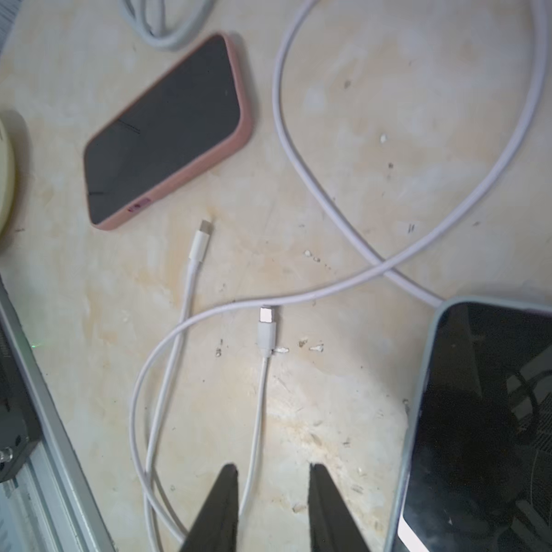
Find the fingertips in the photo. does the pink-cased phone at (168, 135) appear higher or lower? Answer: The pink-cased phone at (168, 135) is higher in the photo.
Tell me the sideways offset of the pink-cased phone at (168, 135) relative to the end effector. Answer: Maybe 74mm to the left.
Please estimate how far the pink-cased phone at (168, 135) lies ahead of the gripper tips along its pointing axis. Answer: 168mm forward.
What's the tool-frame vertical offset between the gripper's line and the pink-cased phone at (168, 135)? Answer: Jog 83mm up.
